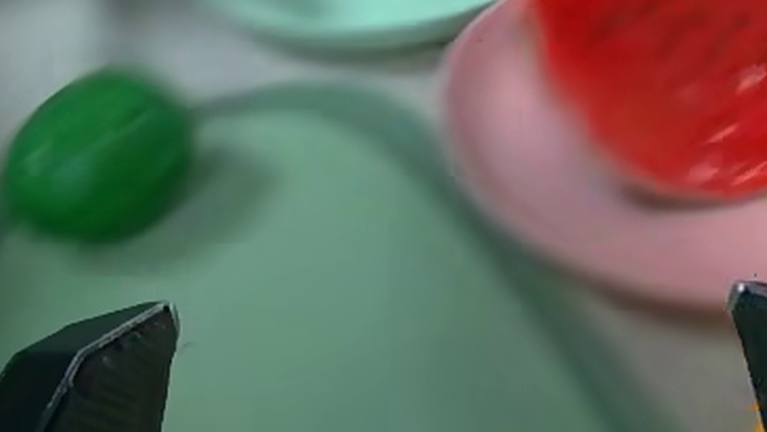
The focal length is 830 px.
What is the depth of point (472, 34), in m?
0.328
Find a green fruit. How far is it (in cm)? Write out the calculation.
Pixel: (97, 162)
Edges: (65, 237), (134, 77)
Size in the image = sqrt((134 - 65)^2 + (237 - 77)^2) = 174 px
True size ≈ 6.0 cm
Distance from the camera = focal length * true size / size in the image = 830 * 6.0 / 174 = 28.6 cm
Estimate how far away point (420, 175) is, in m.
0.306
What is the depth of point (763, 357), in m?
0.094
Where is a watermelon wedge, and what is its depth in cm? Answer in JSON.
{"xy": [719, 78], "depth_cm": 26.4}
